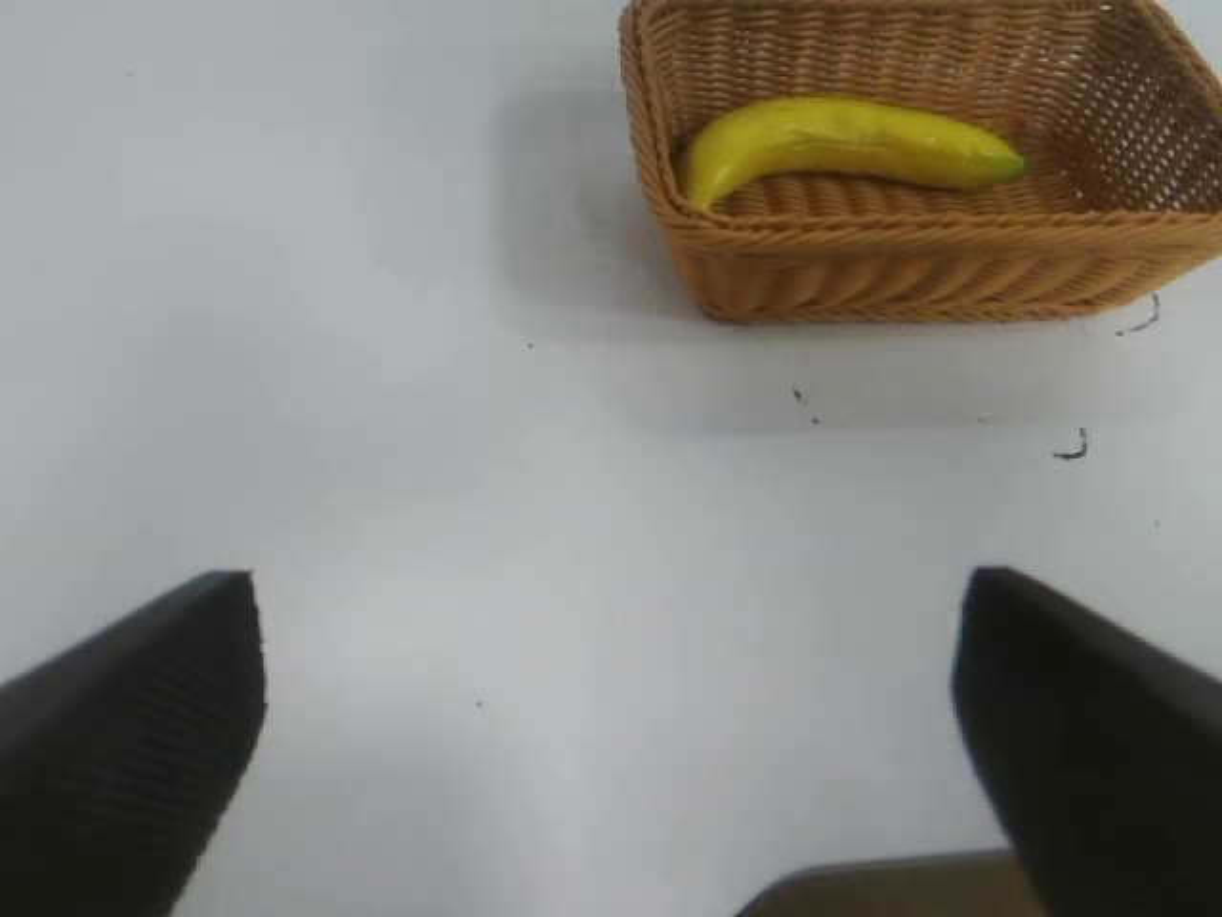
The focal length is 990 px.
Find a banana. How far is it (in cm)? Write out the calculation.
Location: (804, 132)
Endpoints: (688, 157), (993, 134)
Span in the image = √((993 - 688)² + (157 - 134)²) = 306 px
Physical span ≈ 14.7 cm
Distance from the camera = focal length · physical span / span in the image = 990 · 14.7 / 306 = 47.6 cm
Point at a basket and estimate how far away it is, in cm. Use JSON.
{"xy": [1096, 86], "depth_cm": 48.0}
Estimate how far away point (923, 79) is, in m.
0.494
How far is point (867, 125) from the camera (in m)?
0.456
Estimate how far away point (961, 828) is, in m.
0.312
